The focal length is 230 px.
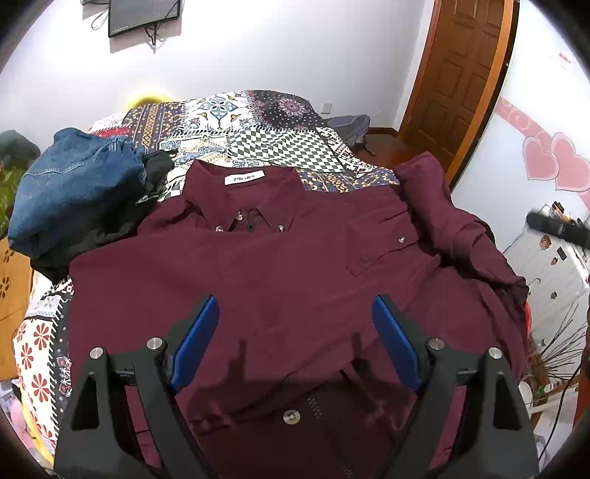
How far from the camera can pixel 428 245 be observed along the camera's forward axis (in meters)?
0.255

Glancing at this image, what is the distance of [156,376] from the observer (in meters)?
0.050

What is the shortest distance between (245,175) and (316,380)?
0.299 metres

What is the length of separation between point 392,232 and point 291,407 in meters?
0.237

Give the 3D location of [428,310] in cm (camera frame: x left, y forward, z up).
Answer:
(-12.8, 18.4, -7.2)

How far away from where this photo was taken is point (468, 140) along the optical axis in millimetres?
802

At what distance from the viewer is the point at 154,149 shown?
1.364 ft

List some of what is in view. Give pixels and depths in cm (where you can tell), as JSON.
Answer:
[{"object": "screen", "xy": [144, 15]}, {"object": "wooden door", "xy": [453, 80], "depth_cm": 112.5}, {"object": "bed", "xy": [258, 121], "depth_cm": 53.3}]

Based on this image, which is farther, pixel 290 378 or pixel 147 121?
pixel 147 121

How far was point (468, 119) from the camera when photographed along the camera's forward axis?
3.846 ft

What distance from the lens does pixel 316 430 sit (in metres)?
0.114

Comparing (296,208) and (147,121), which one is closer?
(296,208)

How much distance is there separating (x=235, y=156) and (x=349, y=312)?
13.43 inches

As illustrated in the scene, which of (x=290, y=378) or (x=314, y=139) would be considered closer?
(x=290, y=378)

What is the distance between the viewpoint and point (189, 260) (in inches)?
8.66

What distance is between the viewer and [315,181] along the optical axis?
0.418m

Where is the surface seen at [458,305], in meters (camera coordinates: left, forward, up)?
(-0.164, 0.177, -0.069)

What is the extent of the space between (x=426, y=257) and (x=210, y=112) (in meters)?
0.578
